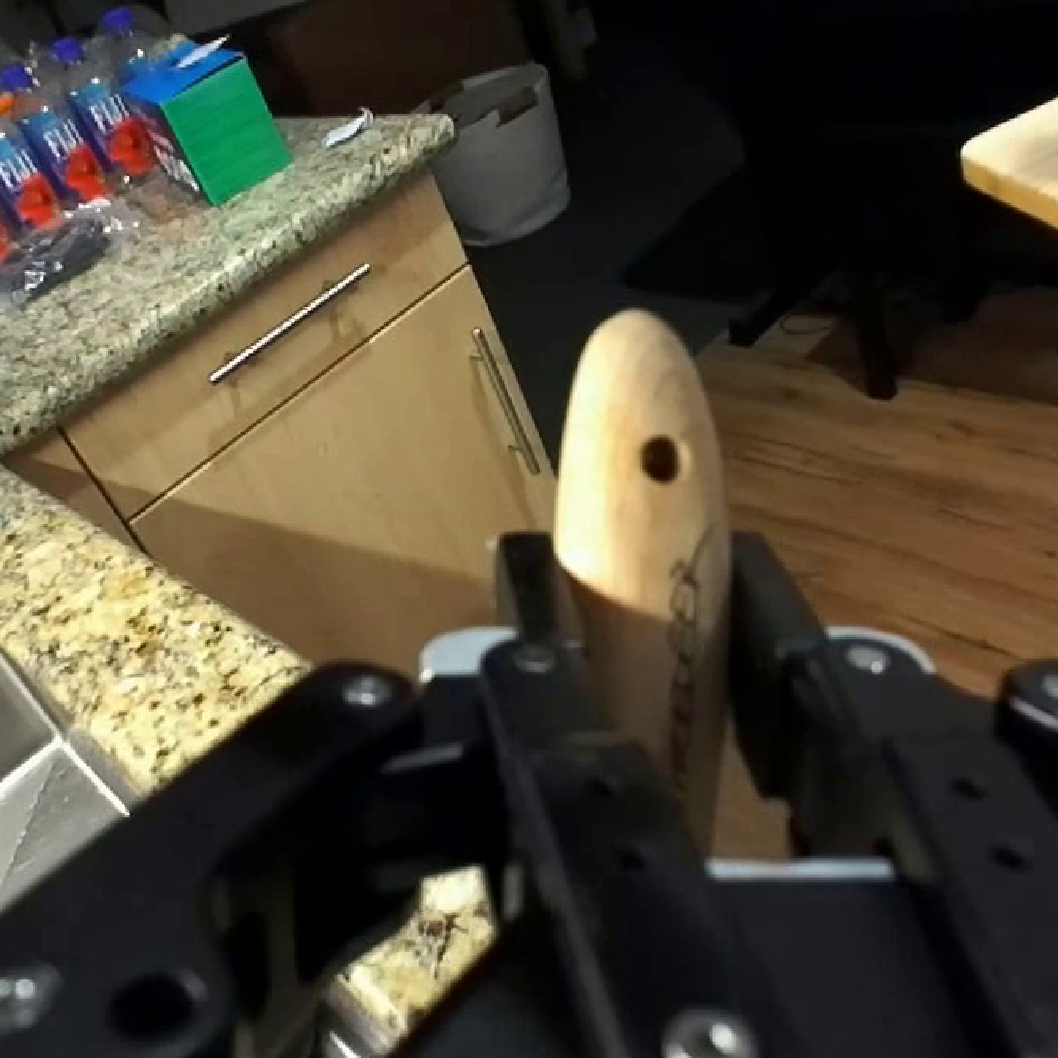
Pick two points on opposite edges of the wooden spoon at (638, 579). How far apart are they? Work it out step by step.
Physical span ≈ 2.2 cm
Opposite edges: (561, 579), (729, 579)
Apparent span = 729 − 561 = 168 px
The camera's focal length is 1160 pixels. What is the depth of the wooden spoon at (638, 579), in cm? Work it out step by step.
Distance = focal length × physical span ÷ apparent span = 1160 × 2.2 ÷ 168 = 15.2 cm
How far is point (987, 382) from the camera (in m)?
1.85
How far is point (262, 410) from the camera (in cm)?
113.2
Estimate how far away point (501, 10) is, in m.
3.09
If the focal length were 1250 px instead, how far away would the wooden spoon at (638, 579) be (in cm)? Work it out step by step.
Distance = focal length × physical span ÷ apparent span = 1250 × 2.2 ÷ 168 = 16.4 cm
